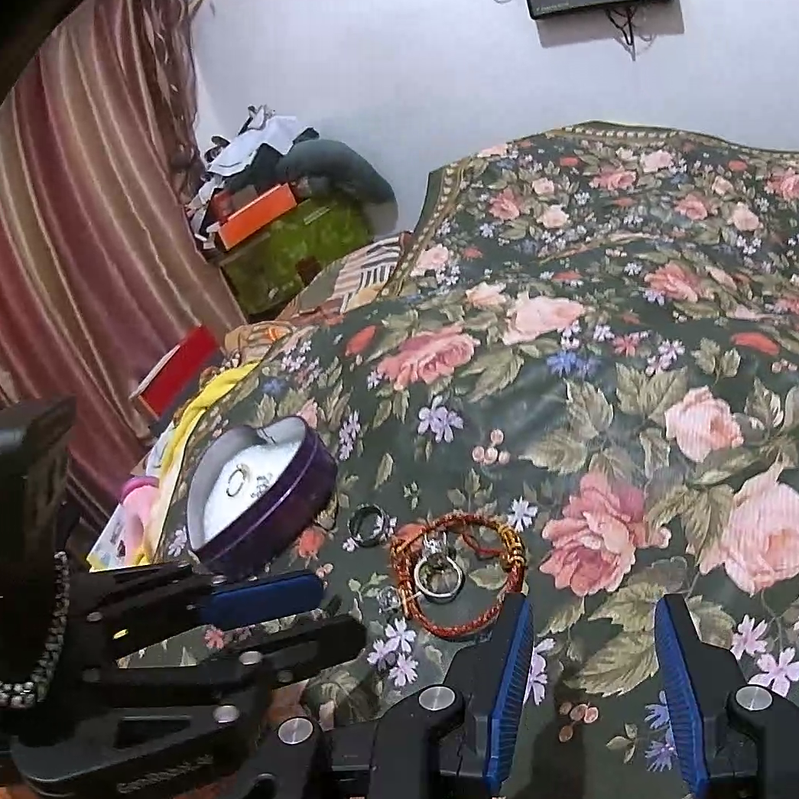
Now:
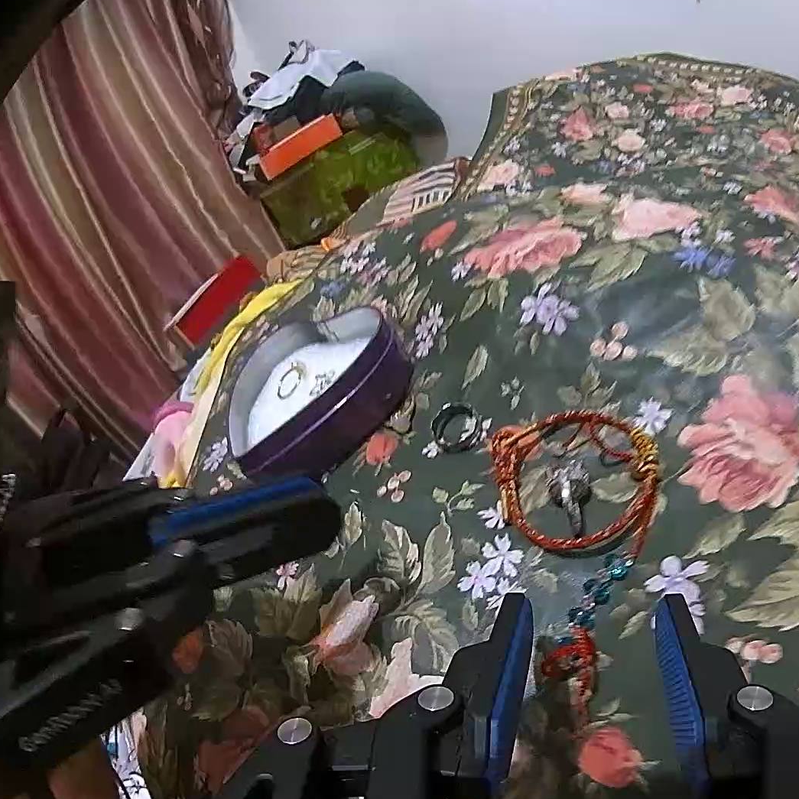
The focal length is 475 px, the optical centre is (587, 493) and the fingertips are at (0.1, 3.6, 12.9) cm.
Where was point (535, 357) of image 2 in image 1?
[429, 463]
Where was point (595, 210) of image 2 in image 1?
[491, 313]
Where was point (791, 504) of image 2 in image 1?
[623, 589]
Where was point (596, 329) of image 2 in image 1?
[478, 436]
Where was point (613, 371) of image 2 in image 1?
[491, 474]
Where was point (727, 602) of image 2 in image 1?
[564, 673]
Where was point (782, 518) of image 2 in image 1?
[615, 601]
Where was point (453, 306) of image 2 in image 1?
[367, 414]
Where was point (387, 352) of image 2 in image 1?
[311, 459]
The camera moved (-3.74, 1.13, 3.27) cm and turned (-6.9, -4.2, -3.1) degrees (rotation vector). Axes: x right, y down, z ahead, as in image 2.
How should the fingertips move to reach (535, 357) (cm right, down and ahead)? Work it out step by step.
Same point in image 1: (429, 463)
Lens distortion: too large to triangulate
Estimated depth: about 19.1 cm
Right of the camera = (x - centre x) * depth / focal length = (535 - 587) * 19.1 / 475 = -2.1 cm
Down from the camera = (y - centre y) * depth / focal length = (357 - 493) * 19.1 / 475 = -5.5 cm
Offset = (right, down, depth) - fingertips = (-2.1, -5.5, 19.1) - (0.1, 3.6, 12.9) = (-2.2, -9.1, 6.2) cm
Between the fingers? no
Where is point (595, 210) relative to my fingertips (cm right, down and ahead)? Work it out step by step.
Same point in image 1: (491, 313)
Lens distortion: too large to triangulate
Estimated depth: about 23.5 cm
Right of the camera: about 0.5 cm
Down from the camera: about -16.0 cm
Offset = (right, down, depth) - fingertips = (0.5, -16.0, 23.5) - (0.1, 3.6, 12.9) = (0.4, -19.6, 10.6) cm
Between the fingers? no
